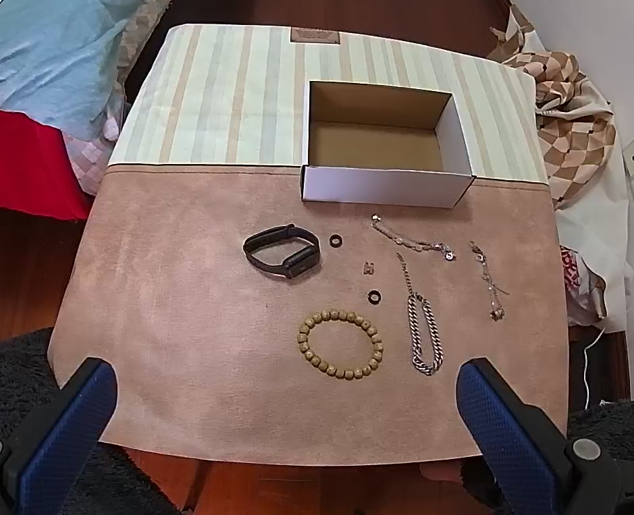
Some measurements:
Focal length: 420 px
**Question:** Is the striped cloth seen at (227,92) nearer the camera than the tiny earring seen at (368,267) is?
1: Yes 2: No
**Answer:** 2

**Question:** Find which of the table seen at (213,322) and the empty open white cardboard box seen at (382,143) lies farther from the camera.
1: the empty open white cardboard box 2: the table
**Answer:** 1

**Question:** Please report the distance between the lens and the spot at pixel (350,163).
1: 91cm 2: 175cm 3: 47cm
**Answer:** 3

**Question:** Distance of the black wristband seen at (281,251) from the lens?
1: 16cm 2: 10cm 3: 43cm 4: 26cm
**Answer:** 3

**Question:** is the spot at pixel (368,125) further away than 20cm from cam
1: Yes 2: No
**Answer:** 1

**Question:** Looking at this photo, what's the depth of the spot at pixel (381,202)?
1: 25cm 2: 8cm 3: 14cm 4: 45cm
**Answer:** 4

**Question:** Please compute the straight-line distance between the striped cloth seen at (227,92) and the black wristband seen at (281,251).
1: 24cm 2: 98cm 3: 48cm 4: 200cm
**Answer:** 1

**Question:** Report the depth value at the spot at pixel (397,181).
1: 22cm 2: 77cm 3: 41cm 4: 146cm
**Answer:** 3

